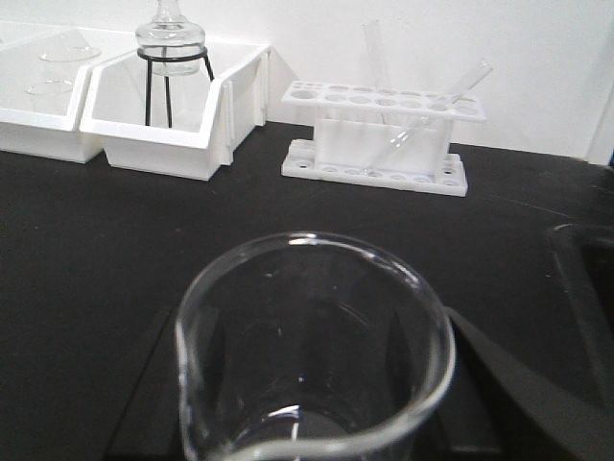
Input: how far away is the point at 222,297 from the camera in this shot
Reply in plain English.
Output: 0.115 metres, roughly.
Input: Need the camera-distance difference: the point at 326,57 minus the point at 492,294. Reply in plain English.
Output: 0.246 metres more distance.
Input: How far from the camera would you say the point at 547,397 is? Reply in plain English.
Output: Looks like 0.079 metres.
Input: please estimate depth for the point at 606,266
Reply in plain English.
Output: The point at 606,266 sits about 0.464 metres away.
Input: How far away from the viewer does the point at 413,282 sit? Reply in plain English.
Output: About 0.111 metres from the camera.
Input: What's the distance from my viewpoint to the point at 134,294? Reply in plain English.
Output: Estimated at 0.396 metres.
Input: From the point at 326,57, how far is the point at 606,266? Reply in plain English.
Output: The distance is about 0.427 metres.
